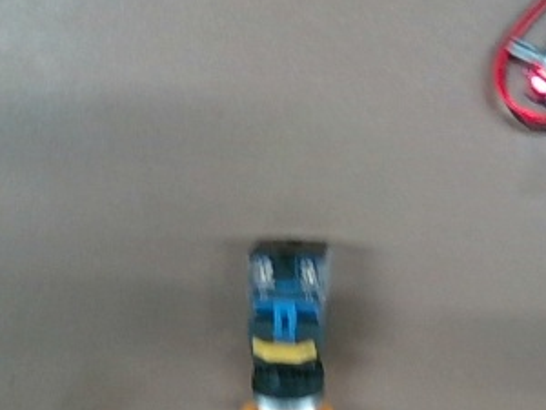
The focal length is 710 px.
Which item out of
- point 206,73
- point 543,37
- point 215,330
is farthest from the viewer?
point 215,330

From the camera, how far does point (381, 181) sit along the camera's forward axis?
0.29 metres

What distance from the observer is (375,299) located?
29.7cm

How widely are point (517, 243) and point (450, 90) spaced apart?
0.225 ft

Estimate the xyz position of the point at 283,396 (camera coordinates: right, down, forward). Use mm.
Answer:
(4, 74, 275)

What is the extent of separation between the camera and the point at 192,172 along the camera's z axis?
297 mm

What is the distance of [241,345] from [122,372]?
5.5cm

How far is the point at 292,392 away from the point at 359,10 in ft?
0.50

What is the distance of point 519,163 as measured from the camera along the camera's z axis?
278mm

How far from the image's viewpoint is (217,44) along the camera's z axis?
286mm

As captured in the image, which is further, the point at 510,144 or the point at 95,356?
the point at 95,356

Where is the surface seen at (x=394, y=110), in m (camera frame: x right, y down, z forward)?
(0.049, -0.038, 0.281)

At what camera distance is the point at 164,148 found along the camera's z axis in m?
0.30

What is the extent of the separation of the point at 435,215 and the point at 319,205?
0.05m

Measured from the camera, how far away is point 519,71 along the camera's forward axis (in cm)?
26.8

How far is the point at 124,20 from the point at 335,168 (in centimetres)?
10.5

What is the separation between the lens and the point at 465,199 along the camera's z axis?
11.18 inches

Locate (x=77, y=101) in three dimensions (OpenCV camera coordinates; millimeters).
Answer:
(-81, -43, 298)

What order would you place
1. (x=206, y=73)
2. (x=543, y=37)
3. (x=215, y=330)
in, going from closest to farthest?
1. (x=543, y=37)
2. (x=206, y=73)
3. (x=215, y=330)

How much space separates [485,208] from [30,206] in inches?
7.58

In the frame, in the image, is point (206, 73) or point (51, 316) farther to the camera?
point (51, 316)

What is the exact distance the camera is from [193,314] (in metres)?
0.31

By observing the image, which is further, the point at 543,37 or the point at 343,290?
the point at 343,290
